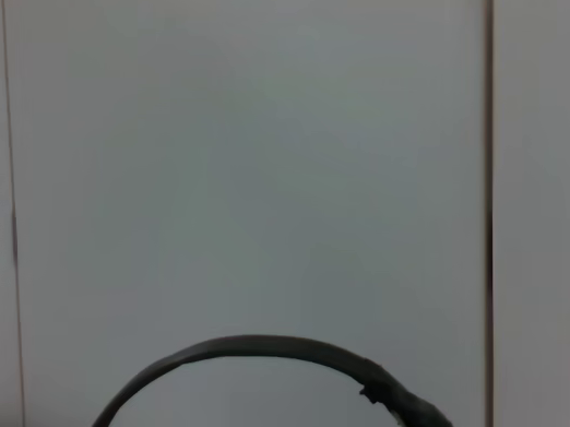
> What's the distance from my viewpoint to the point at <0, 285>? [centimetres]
57.3
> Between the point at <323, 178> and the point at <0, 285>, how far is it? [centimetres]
32.3
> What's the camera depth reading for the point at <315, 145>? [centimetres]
41.6
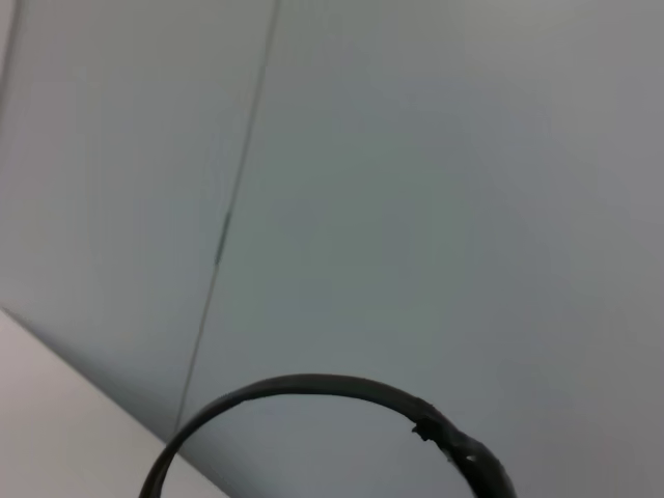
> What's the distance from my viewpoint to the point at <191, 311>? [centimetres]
55.8
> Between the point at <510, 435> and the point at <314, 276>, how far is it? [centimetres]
18.1
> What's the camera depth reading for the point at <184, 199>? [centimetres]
56.8
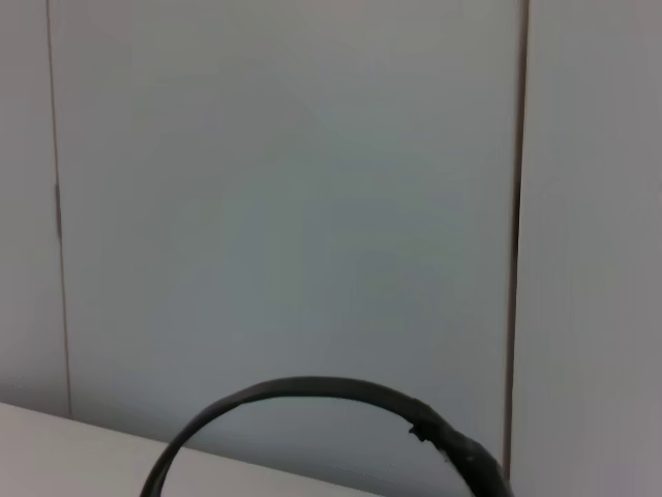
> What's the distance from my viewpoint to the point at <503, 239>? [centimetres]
37.6
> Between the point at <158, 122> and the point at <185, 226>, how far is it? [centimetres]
8.2
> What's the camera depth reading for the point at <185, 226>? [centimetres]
49.0
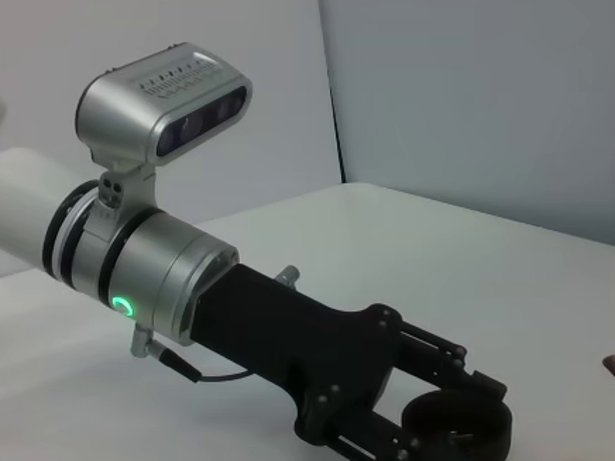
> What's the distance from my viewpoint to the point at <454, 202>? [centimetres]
86.8
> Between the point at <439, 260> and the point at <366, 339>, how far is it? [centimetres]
31.8
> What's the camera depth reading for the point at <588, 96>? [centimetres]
68.6
